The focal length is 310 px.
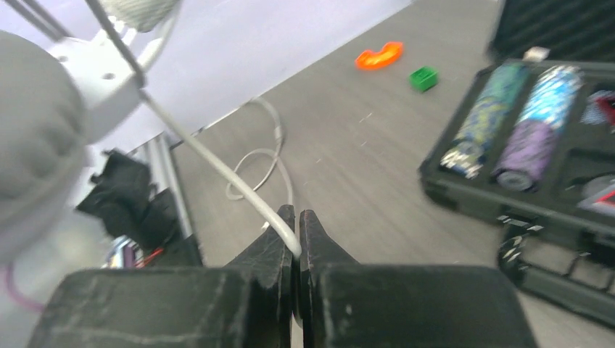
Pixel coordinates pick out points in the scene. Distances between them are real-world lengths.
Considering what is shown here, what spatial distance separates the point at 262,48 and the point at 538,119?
56.7 cm

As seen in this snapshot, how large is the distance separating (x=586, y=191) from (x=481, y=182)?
8.7 cm

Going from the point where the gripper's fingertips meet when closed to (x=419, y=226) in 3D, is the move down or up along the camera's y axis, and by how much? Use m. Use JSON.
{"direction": "down", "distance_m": 0.038}

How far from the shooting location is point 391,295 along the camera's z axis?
32mm

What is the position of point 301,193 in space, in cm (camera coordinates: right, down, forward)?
(-0.3, 2.3, 45.5)

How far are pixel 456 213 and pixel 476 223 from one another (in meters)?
0.02

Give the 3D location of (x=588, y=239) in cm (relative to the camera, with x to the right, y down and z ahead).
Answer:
(23.7, 5.1, 25.8)

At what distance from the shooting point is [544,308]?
0.27 metres

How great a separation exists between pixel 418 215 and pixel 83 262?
53.8cm

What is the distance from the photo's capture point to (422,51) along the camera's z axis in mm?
581

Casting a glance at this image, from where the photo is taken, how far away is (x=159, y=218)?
448 millimetres

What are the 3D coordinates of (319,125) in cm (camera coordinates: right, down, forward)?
(2.7, -9.0, 54.2)

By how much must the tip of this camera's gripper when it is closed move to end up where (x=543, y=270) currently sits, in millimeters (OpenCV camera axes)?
(212, 62, 120)

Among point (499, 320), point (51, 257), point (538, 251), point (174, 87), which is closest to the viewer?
point (499, 320)

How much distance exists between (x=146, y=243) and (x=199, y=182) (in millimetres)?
146

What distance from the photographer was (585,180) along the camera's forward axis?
29.2 centimetres

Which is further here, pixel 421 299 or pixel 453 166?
pixel 453 166

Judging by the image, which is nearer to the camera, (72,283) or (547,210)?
(72,283)

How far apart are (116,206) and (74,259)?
25.3 centimetres

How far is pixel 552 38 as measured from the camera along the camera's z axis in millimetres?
387

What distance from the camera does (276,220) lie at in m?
0.12

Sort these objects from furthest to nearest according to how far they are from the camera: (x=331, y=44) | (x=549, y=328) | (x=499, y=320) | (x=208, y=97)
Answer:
(x=331, y=44), (x=208, y=97), (x=549, y=328), (x=499, y=320)

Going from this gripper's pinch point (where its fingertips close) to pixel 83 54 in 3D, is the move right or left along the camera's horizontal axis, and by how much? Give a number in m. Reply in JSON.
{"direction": "left", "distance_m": 0.100}

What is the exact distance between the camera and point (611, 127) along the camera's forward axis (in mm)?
301

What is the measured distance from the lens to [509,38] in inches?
16.26

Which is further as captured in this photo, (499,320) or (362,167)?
(362,167)

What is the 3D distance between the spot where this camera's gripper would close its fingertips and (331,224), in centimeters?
26.0
